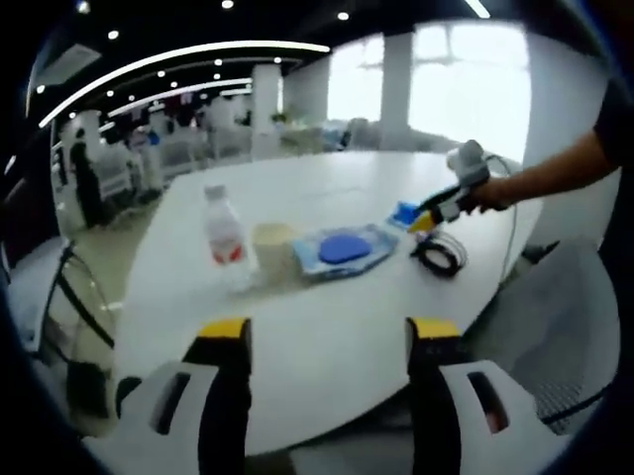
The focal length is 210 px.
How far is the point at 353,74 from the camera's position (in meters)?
3.21

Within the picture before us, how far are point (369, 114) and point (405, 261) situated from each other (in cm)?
365.0

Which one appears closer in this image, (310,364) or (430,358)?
(430,358)

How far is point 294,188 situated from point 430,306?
577 mm

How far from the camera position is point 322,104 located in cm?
421.8

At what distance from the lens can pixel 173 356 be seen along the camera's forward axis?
19.6cm

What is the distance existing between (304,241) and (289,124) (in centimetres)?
349.3

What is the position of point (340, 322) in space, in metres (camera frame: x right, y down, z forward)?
(0.021, 0.128, 0.280)

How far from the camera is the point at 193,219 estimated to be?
1.711 ft

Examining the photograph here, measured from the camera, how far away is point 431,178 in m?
0.94

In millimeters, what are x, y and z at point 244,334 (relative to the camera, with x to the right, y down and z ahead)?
(-37, 47, 84)

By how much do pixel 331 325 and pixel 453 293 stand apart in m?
0.23

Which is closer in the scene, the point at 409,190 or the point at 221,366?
the point at 221,366

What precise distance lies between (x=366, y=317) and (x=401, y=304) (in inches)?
2.58

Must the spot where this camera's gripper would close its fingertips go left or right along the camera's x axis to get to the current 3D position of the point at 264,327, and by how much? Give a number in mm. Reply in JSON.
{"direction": "left", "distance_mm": 82}

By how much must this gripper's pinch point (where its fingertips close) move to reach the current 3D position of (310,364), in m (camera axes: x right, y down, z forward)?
(-0.016, 0.112, 0.097)

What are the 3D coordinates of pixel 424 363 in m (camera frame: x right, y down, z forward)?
(0.039, 0.051, 0.064)

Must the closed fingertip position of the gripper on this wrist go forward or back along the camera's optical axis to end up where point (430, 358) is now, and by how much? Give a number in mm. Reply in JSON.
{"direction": "back", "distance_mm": 59}

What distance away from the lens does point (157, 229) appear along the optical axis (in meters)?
0.47

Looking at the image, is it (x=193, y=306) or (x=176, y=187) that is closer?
(x=193, y=306)

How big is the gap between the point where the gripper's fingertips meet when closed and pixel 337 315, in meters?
0.18

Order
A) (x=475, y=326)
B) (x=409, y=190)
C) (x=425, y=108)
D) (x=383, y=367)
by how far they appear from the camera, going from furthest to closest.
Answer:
(x=425, y=108) → (x=409, y=190) → (x=475, y=326) → (x=383, y=367)

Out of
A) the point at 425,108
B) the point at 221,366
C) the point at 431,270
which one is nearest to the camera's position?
the point at 221,366

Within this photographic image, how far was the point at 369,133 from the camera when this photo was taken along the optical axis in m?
2.42

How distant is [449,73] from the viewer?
5.722 ft

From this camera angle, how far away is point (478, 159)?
0.27 meters

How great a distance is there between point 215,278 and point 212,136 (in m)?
2.34
